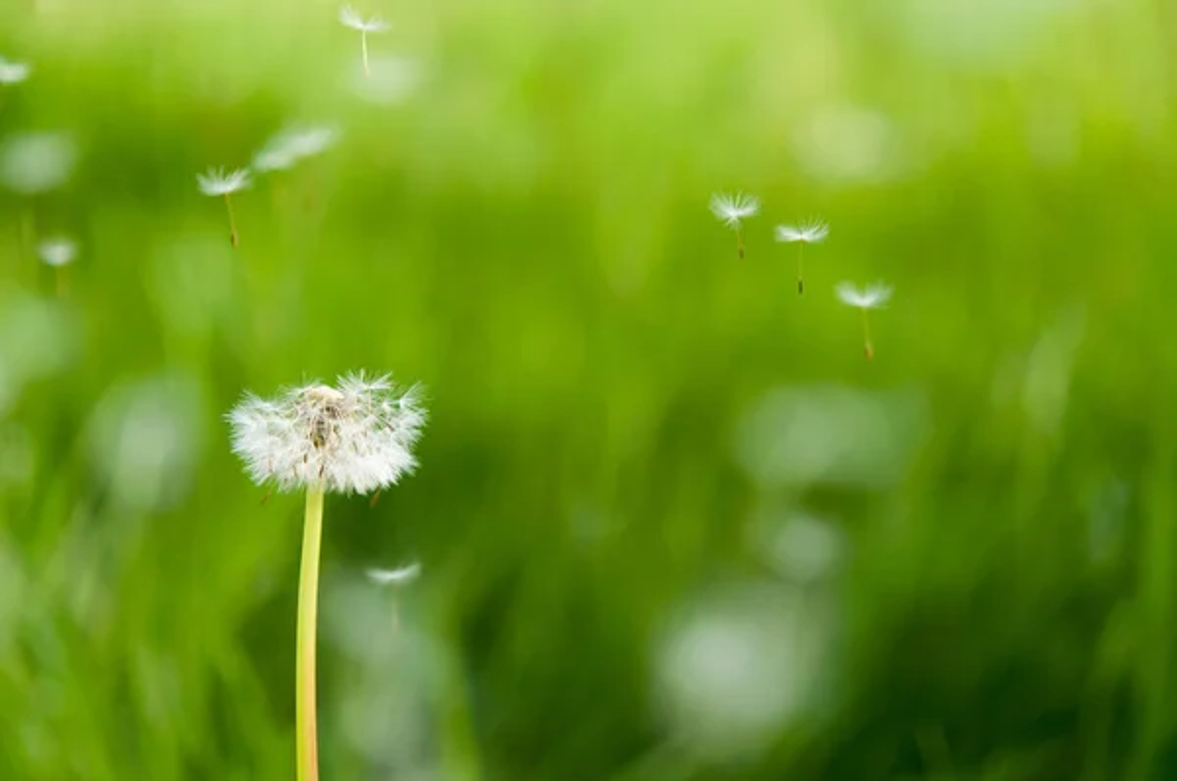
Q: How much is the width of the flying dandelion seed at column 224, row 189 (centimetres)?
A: 0.9
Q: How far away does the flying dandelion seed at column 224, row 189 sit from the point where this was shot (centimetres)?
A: 36.6
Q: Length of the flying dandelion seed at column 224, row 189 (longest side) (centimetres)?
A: 1.5
